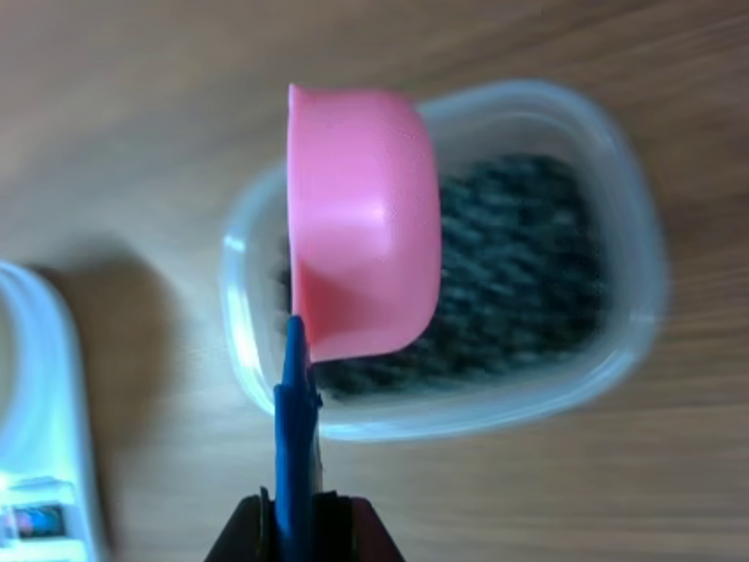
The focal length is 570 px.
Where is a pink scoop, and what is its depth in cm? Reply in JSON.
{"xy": [363, 199], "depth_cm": 12.7}
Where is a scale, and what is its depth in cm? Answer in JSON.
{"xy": [11, 504], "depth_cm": 38.9}
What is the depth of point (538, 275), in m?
0.231
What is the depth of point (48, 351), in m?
0.370
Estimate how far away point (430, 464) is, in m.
0.279
